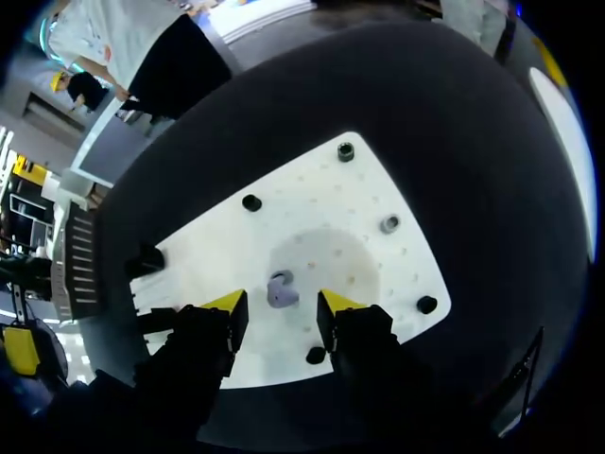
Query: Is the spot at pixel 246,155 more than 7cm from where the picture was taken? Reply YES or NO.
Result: YES
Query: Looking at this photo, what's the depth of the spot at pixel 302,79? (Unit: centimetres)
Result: Roughly 18cm.
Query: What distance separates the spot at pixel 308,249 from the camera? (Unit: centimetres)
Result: 13cm, roughly.
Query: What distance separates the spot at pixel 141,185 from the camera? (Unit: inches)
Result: I'd say 9in.
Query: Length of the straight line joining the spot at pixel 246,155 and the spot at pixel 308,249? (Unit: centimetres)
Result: It comes to 10cm.
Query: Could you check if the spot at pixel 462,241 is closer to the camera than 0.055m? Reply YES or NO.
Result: NO
